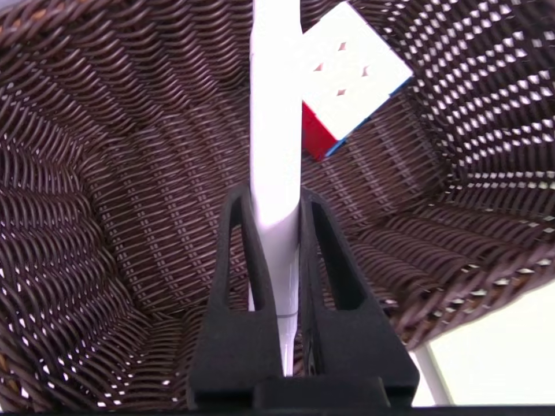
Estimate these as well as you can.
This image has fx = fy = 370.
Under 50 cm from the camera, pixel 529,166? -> Yes
